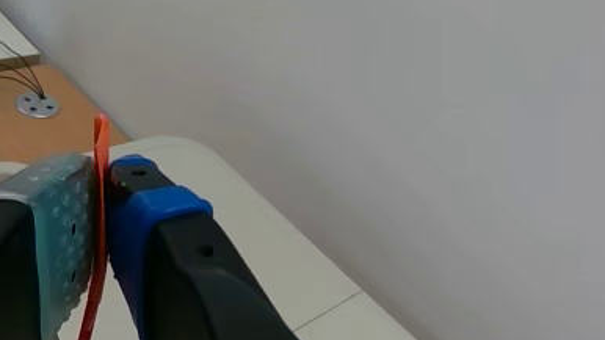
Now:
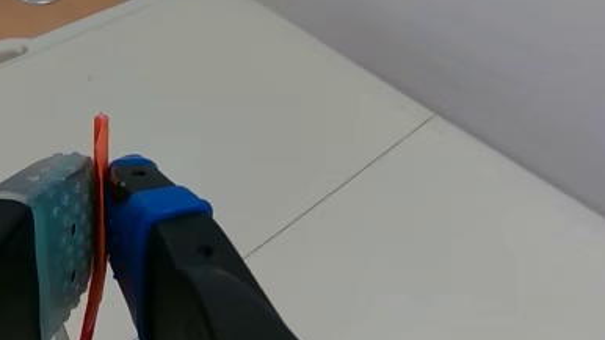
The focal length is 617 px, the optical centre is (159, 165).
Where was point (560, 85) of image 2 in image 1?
[474, 278]
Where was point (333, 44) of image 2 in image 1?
[290, 204]
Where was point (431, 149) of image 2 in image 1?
[356, 321]
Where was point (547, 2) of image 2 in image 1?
[468, 207]
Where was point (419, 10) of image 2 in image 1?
[365, 191]
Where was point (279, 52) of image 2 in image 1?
[241, 212]
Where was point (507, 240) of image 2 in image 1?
out of view
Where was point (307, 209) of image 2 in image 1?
out of view
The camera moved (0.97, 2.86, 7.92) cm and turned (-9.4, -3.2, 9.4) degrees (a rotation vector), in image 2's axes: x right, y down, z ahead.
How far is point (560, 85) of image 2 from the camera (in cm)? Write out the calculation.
Same point in image 1: (474, 278)
Lens distortion: too large to triangulate
Depth by eye ≈ 55.8 cm
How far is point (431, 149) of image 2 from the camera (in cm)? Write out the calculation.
Same point in image 1: (356, 321)
Lens distortion: small
Without the rotation = (356, 321) rotated by (9.4, 3.2, -9.4) degrees = (404, 183)
Disparity in y = 183 − 149 = 34 px
Pixels from centre = 183 − 165 = 18 px
Depth = (focal length × move down − pixels from centre × move ahead) ÷ disparity = (617 × 2.86 − 18 × 7.92) ÷ 34 = (1764.62 − 142.56) ÷ 34 = 1622.06 ÷ 34 = 47.7 cm
